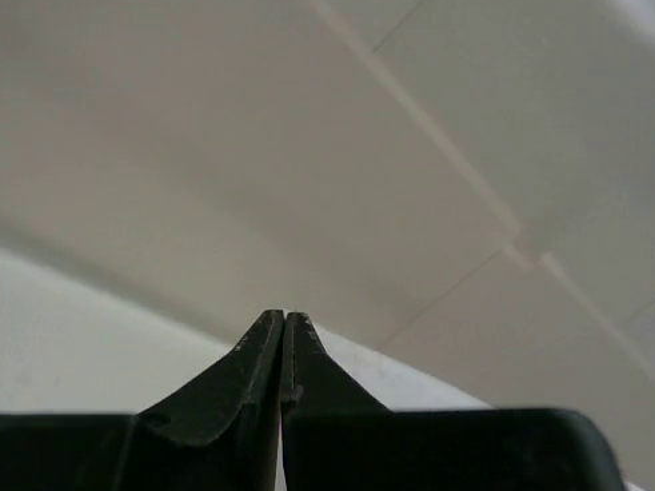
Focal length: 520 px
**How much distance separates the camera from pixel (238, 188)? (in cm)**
80.9 cm

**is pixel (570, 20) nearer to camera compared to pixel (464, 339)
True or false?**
true

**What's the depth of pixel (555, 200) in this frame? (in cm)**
108.1 cm

